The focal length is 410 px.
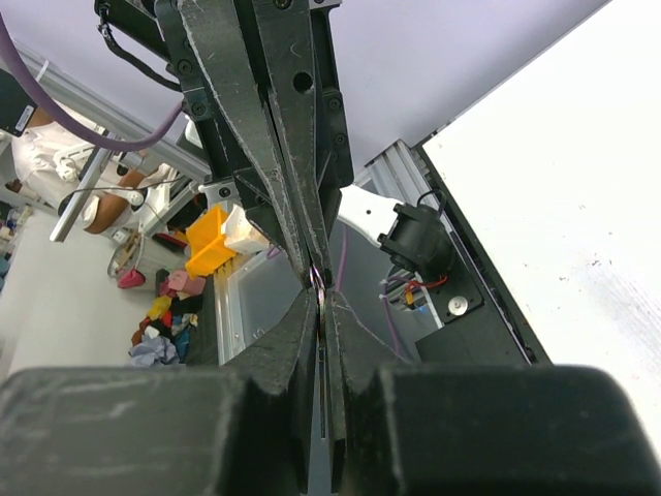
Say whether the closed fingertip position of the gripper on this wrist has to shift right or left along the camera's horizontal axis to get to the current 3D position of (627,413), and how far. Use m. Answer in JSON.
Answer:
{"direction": "right", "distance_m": 0.026}

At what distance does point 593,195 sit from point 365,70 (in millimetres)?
410

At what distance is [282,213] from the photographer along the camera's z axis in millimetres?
157

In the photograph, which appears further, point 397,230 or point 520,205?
point 520,205

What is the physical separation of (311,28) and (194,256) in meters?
0.93

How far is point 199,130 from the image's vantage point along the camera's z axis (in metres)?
0.20

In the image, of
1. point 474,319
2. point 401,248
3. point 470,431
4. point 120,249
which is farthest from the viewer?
point 120,249

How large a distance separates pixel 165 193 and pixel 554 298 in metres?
1.23

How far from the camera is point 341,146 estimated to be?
0.20 m

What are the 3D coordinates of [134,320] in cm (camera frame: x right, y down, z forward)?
(-118.1, 45.3, 246.7)

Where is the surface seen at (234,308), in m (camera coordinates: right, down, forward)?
(-0.220, 0.145, 0.956)

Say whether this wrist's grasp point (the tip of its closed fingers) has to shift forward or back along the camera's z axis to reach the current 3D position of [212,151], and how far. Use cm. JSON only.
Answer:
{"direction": "forward", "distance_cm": 5.6}

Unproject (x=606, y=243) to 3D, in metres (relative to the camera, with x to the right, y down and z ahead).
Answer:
(0.354, -0.004, 0.511)

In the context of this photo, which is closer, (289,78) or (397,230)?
(289,78)

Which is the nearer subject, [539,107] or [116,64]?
[116,64]

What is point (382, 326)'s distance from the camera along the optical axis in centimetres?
68.0

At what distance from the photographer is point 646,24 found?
1.946ft

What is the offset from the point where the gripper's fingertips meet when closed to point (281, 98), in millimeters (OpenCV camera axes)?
(-15, -76, 7)

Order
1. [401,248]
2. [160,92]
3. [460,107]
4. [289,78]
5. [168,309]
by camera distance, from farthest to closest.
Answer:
[168,309] > [460,107] > [160,92] > [401,248] > [289,78]

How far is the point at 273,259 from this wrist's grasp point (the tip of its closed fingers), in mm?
792

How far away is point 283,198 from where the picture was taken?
15.7 centimetres

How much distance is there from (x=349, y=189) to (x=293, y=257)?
41.6 centimetres

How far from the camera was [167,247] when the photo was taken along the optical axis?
2.69 meters

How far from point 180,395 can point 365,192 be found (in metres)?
0.54

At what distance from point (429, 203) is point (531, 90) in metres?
0.25

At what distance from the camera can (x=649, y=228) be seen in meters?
0.49

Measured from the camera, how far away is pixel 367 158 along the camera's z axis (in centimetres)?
85.3
